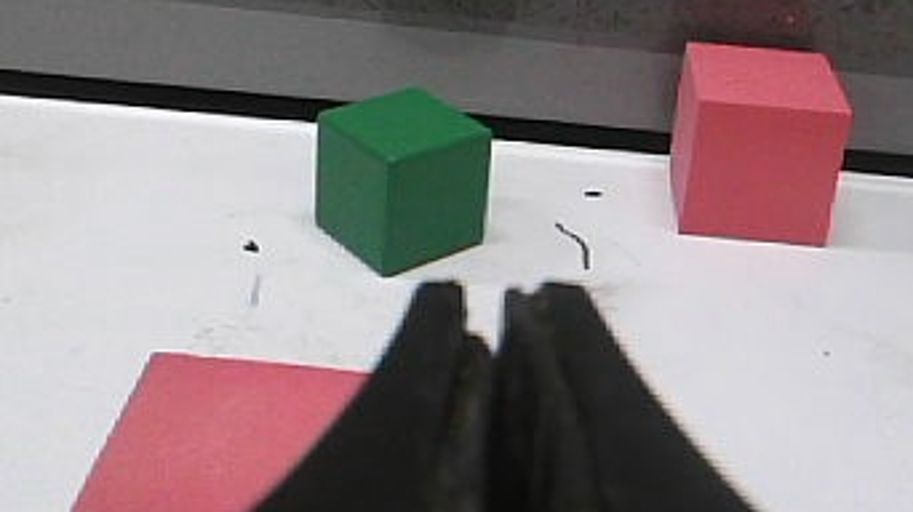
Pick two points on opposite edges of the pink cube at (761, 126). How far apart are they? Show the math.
Actual size ≈ 8.1 cm
Edge pixels: (751, 239), (769, 48)
Size in the image = √((769 - 751)² + (239 - 48)²) = 192 px
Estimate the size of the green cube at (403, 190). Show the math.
Actual size ≈ 6.9 cm
Edge pixels: (403, 92), (403, 270)
Size in the image = 270 - 92 = 178 px
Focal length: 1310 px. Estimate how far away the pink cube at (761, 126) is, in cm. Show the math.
Depth = focal length · actual size / size in the image = 1310 · 8.1 / 192 = 55.3 cm
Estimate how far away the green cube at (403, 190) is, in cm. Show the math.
Depth = focal length · actual size / size in the image = 1310 · 6.9 / 178 = 50.8 cm
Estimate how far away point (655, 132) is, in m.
0.593
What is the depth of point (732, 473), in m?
0.400
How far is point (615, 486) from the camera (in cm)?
8.3
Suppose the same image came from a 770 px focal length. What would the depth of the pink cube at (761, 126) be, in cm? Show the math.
Depth = focal length · actual size / size in the image = 770 · 8.1 / 192 = 32.5 cm
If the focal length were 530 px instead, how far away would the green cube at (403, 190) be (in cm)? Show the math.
Depth = focal length · actual size / size in the image = 530 · 6.9 / 178 = 20.5 cm
